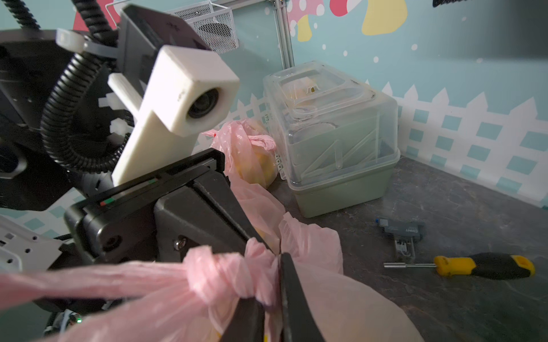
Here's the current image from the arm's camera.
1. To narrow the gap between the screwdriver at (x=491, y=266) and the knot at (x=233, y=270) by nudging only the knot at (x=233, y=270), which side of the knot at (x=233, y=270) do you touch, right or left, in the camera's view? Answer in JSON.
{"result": "left"}
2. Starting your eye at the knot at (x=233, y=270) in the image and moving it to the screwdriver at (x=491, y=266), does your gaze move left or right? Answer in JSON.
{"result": "right"}
